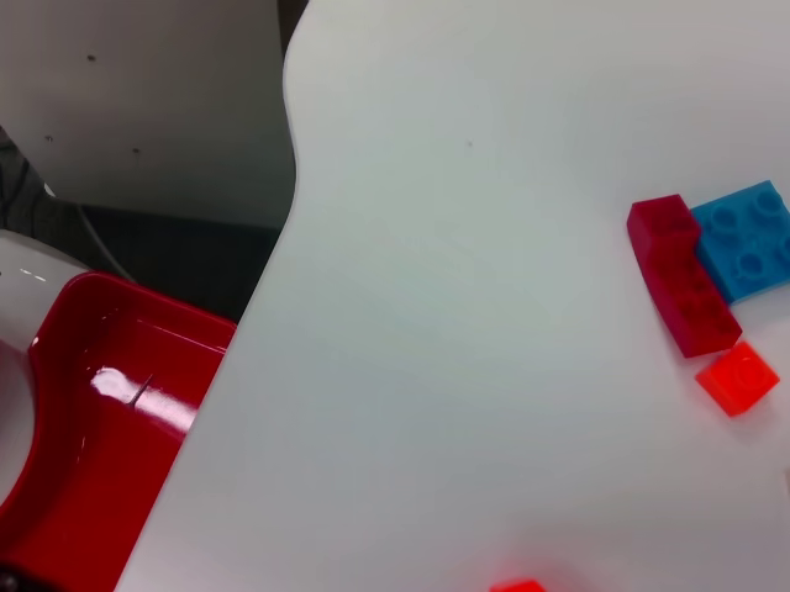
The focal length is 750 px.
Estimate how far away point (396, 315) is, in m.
0.23
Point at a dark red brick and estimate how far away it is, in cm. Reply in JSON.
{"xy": [679, 275], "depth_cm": 22.6}
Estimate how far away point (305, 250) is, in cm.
23.2
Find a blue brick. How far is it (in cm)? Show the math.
Location: (749, 237)
Edges: (729, 195), (765, 290)
Size in the image = sqrt((765 - 729)^2 + (290 - 195)^2) = 102 px
Actual size: about 3.1 cm
Depth = focal length * actual size / size in the image = 750 * 3.1 / 102 = 22.8 cm
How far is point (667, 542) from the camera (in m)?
0.21
